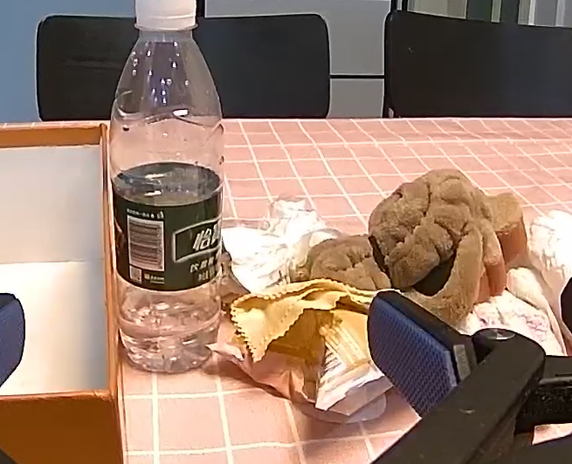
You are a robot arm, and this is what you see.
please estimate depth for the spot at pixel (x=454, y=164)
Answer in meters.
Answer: 0.750 m
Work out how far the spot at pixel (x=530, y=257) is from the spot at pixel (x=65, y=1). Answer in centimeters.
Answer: 187.2 cm
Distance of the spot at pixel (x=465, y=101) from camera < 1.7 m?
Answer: yep
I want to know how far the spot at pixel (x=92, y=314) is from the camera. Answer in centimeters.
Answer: 44.9 cm
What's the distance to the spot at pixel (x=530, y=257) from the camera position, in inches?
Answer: 18.5 in
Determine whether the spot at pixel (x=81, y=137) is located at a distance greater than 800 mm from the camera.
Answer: nope
